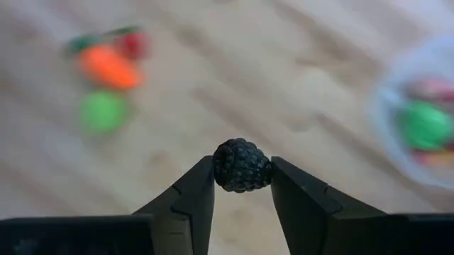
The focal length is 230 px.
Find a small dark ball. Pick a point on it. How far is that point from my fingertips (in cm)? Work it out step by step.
Where the fingertips would meet: pixel (249, 167), depth ≈ 10.9 cm
Small dark ball: pixel (242, 165), depth ≈ 9.8 cm
Ahead = object depth - fingertip depth = 9.8 - 10.9 = -1.1 cm
Right of the fingertips ≈ -0.4 cm
Down from the fingertips ≈ -0.3 cm
Distance = √(ahead² + right² + down²) = √((-1.1)² + (-0.4)² + (-0.3)²) = 1.2 cm
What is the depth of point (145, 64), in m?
0.319
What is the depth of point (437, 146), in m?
0.318
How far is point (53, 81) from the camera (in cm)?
32.1
